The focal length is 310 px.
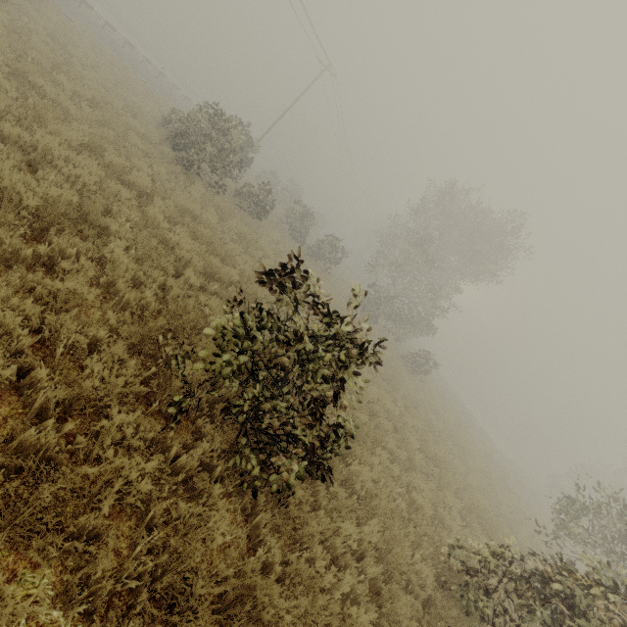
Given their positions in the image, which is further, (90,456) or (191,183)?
(191,183)

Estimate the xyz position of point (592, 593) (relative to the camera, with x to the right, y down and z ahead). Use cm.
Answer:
(422, 423, 475)

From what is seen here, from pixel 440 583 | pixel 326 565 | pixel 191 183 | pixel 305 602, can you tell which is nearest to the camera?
pixel 305 602

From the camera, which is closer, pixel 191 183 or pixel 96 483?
pixel 96 483

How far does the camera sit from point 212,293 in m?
7.71

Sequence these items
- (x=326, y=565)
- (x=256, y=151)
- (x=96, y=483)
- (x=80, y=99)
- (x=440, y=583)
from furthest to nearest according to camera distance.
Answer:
(x=256, y=151)
(x=80, y=99)
(x=440, y=583)
(x=326, y=565)
(x=96, y=483)

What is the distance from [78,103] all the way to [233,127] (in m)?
5.64

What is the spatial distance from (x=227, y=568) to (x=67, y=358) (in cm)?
303

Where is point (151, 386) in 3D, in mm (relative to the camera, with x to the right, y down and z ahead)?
(-2311, 1040, 4469)

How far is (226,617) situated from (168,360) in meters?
3.14

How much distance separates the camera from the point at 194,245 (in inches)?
310

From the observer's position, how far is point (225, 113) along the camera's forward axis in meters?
13.1

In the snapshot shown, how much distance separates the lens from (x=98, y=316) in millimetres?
4699

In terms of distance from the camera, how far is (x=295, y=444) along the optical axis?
4438mm

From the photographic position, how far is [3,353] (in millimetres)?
3191

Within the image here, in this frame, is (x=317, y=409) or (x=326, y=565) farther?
(x=326, y=565)

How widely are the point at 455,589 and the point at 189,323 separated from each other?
7505 millimetres

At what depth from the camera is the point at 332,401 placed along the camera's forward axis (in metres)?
4.49

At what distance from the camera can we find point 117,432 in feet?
11.5

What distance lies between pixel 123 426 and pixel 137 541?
1193 mm

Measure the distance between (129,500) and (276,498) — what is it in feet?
6.59

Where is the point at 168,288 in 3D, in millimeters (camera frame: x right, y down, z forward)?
(-3052, -528, 6621)

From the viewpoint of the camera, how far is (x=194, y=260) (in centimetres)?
721
